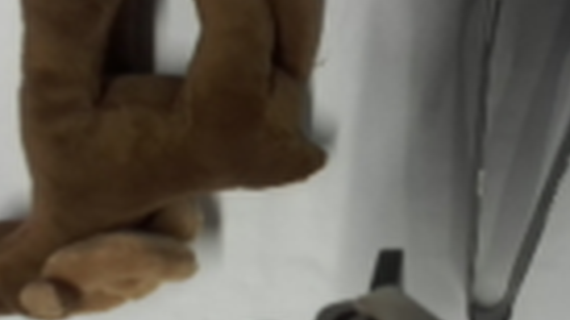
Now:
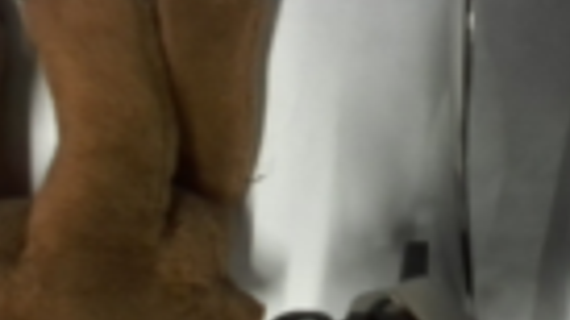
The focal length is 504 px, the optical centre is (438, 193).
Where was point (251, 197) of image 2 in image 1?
[313, 79]
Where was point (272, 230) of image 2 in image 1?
[327, 103]
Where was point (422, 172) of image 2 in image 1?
[434, 62]
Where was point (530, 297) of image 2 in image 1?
[510, 156]
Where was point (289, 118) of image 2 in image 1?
[341, 21]
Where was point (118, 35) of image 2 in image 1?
out of view
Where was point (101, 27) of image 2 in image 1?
out of view
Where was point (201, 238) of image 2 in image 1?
[289, 99]
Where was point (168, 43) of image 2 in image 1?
out of view
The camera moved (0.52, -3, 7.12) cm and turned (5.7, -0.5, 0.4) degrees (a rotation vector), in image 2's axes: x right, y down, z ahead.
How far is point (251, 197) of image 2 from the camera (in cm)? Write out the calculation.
Match in image 1: (313, 79)
Lens distortion: small
Without the rotation = (313, 79) rotated by (-5.7, 0.5, -0.4) degrees = (319, 132)
Disparity in x = 319 - 251 = 68 px
Pixels from centre = 319 - 438 = -119 px
Depth = (focal length · move right - pixels from centre · move ahead) / disparity = (504 · 0.52 - (-119) · 7.12) / 68 = (262.08 - (-847.28)) / 68 = 1109.36 / 68 = 16.3 cm
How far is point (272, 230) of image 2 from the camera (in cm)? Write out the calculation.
Match in image 1: (327, 103)
Lens distortion: small
Without the rotation = (327, 103) rotated by (-5.7, 0.5, -0.4) degrees = (333, 155)
Disparity in y = 155 - 230 = -75 px
Pixels from centre = 155 - 193 = -38 px
Depth = (focal length · move down - pixels from centre · move ahead) / disparity = (504 · (-3) - (-38) · 7.12) / (-75) = (-1512 - (-270.56)) / (-75) = -1241.44 / (-75) = 16.6 cm
